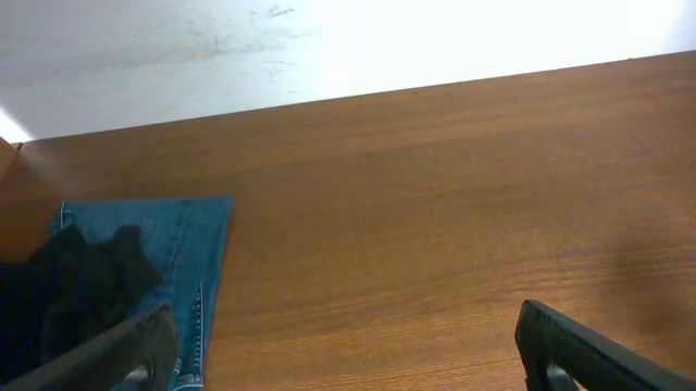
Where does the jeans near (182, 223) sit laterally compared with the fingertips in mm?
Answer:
216 millimeters left
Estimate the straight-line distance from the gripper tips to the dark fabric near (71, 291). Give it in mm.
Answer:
approx. 418 millimeters
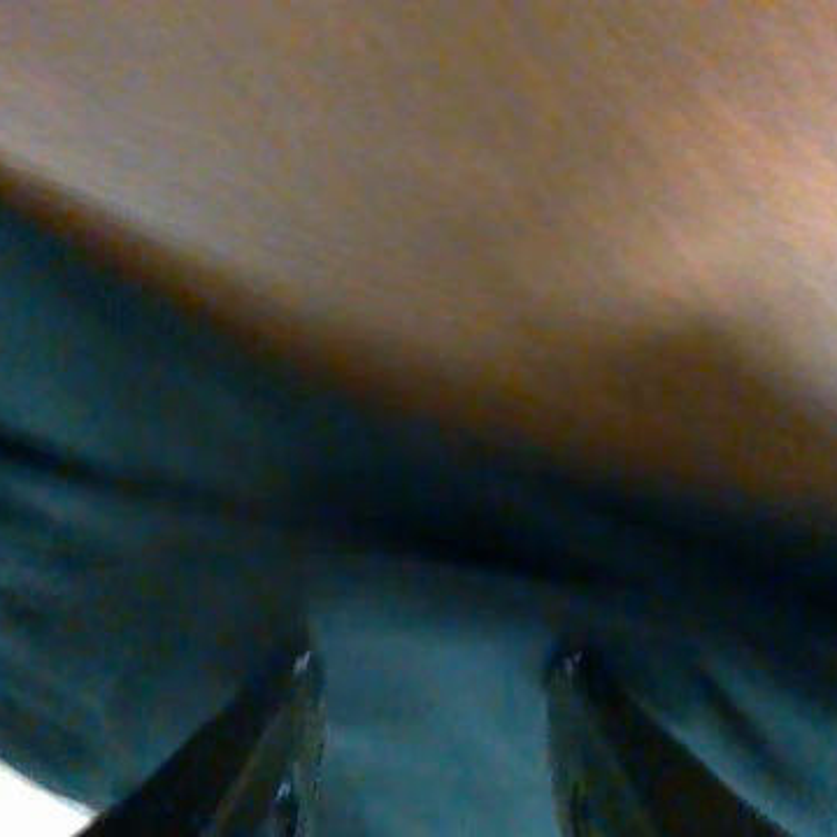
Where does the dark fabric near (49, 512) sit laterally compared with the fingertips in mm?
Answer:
80 millimeters left
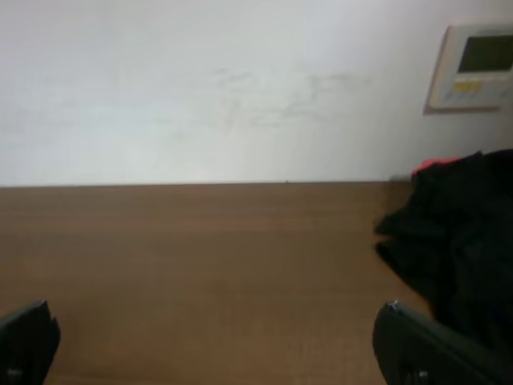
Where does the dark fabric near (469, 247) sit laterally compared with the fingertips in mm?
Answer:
290 millimeters right
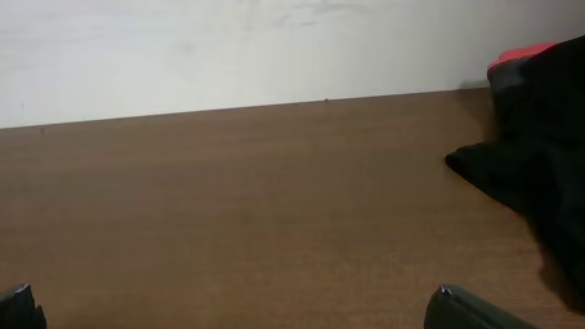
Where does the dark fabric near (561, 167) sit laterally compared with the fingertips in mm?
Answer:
267 millimeters right
